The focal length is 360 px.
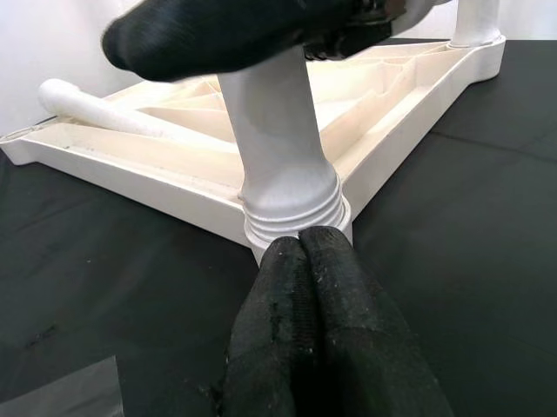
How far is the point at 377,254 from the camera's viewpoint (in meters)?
0.167

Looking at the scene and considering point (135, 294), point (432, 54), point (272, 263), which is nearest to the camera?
point (272, 263)

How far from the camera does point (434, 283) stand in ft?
0.484

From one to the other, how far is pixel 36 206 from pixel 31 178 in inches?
2.76

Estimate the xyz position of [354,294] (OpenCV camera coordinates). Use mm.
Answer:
(14, 16, 64)

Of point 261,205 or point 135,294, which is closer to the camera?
point 261,205

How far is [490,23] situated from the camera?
28.9 centimetres

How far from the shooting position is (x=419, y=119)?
0.232m

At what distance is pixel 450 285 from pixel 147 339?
0.130m

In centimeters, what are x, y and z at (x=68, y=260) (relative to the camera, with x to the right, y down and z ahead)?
(-13.0, 3.2, 21.7)

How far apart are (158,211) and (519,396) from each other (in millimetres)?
209

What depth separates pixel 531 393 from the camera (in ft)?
0.344

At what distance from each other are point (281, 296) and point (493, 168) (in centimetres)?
19.5

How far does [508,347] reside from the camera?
118mm

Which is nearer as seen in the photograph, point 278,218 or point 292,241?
point 292,241

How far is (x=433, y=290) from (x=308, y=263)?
9.1 cm

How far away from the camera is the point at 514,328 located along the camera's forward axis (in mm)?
124

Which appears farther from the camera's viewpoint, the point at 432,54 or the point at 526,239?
the point at 432,54

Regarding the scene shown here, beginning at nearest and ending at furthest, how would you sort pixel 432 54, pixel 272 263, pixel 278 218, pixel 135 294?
pixel 272 263 → pixel 278 218 → pixel 135 294 → pixel 432 54

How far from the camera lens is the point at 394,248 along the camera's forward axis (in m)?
0.168

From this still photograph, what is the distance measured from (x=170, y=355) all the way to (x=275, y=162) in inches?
3.51

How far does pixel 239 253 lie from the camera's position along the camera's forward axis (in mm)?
184

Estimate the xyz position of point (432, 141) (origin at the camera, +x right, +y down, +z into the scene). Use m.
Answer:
(0.105, -0.047, 0.244)
